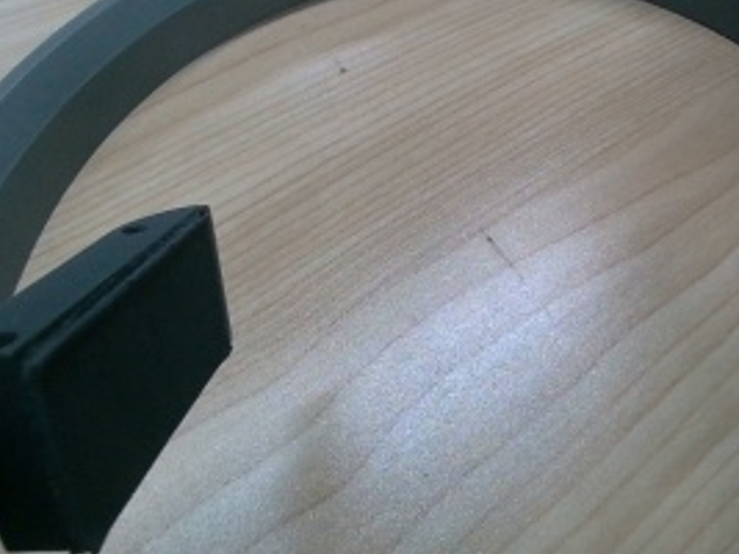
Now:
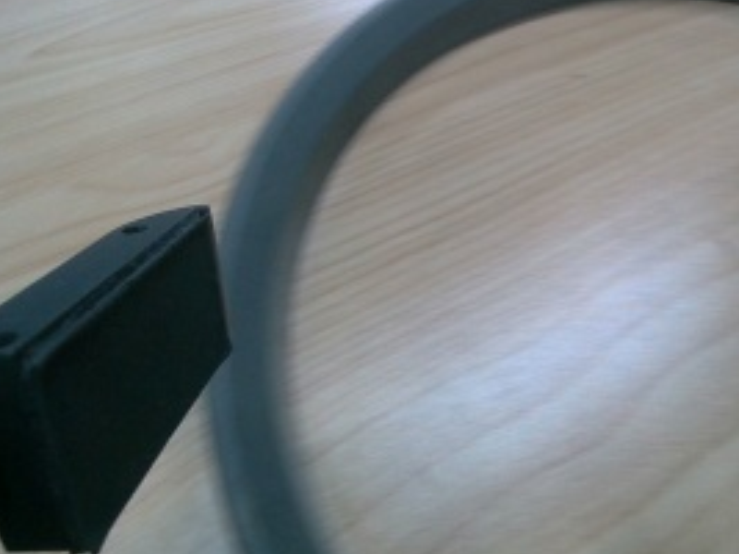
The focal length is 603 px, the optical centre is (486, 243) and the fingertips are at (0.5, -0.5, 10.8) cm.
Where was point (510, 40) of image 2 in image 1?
[273, 35]
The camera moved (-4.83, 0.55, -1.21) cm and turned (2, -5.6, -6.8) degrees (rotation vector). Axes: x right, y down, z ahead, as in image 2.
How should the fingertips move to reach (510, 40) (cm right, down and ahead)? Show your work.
Match in image 1: (273, 35)
Lens distortion: small
Corrected for the turn = (273, 35) rotated by (-2, 5.6, 6.8) degrees = (363, 44)
Shift in x = 363 - 510 = -147 px
Pixels from centre = 363 - 486 = -123 px
Depth = (focal length * move right - pixels from centre * move ahead) / shift = (603 * (-4.83) - (-123) * (-1.21)) / (-147) = (-2912.49 - 148.83) / (-147) = -3061.32 / (-147) = 20.8 cm
Right of the camera = (x - centre x) * depth / focal length = (510 - 486) * 20.8 / 603 = 0.8 cm
Down from the camera = (y - centre y) * depth / focal length = (40 - 243) * 20.8 / 603 = -7.0 cm
Offset = (right, down, depth) - fingertips = (0.8, -7.0, 20.8) - (0.5, -0.5, 10.8) = (0.3, -6.5, 10.0) cm
Would closing now pinch that exact spot? no
